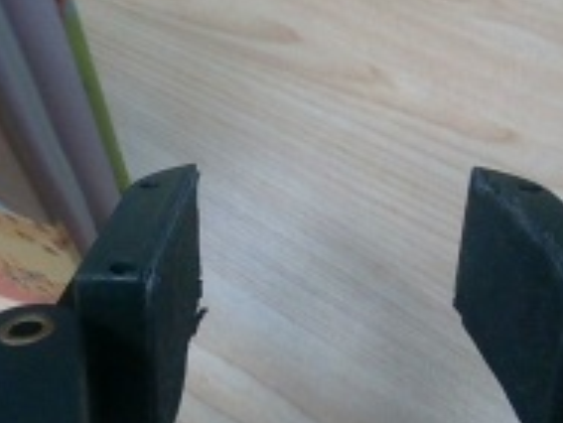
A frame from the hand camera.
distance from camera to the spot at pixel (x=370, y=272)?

Around 18.7 cm.

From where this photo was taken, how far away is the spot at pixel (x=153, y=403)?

Around 7.6 cm.

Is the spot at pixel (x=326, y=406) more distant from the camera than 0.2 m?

No.

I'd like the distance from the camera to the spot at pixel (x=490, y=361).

Around 9.4 cm.

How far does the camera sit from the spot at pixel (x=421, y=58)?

Around 23.2 cm.

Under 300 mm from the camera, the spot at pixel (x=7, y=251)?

Yes.

